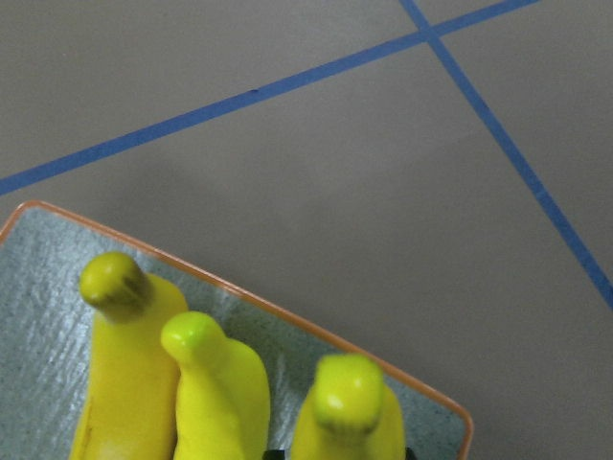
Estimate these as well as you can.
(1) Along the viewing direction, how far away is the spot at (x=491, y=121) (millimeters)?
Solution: It's 290 millimeters away.
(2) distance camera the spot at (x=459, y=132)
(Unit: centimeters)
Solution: 28.5 centimeters or so.
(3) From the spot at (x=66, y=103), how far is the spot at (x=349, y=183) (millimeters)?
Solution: The distance is about 178 millimeters.
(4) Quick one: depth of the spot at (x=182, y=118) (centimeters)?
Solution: I'd estimate 27.2 centimeters.
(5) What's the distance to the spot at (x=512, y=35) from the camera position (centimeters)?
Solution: The depth is 31.3 centimeters.
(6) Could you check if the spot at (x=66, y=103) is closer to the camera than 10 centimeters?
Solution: No.
